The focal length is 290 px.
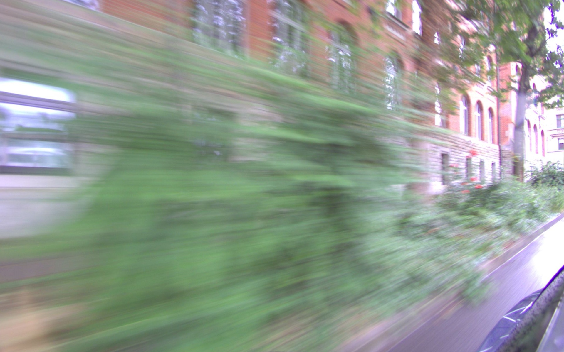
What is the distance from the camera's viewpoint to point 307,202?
2939mm

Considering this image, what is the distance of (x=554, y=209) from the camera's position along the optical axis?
10.3 meters

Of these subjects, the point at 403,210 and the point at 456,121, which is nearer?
the point at 403,210

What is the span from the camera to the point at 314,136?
2.77 m

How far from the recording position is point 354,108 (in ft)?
9.05

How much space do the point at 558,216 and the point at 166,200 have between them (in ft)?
41.5

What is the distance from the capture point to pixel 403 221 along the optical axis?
6254 millimetres

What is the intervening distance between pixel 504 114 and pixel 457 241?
76.9 ft

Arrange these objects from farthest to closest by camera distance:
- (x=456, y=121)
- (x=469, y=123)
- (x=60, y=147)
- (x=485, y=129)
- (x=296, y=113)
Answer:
(x=485, y=129), (x=469, y=123), (x=456, y=121), (x=296, y=113), (x=60, y=147)

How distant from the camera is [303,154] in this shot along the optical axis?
2.70m

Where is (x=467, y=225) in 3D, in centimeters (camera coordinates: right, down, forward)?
(405, 109, 624)

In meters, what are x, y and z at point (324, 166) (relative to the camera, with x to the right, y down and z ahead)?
(0.45, -0.06, 2.85)

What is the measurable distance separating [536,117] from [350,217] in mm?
33342

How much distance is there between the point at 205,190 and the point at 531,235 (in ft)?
25.6

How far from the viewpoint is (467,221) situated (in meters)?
6.18

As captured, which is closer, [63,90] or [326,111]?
[63,90]

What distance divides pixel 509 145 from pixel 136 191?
29.8 m

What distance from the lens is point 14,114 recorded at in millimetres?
1249

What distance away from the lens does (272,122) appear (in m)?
2.37

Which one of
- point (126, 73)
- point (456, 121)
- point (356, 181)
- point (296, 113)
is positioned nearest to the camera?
point (126, 73)

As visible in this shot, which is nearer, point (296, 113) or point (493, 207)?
point (296, 113)

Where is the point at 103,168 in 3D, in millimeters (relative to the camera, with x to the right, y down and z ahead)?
(-963, -22, 1609)

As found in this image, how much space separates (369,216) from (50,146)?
370 inches
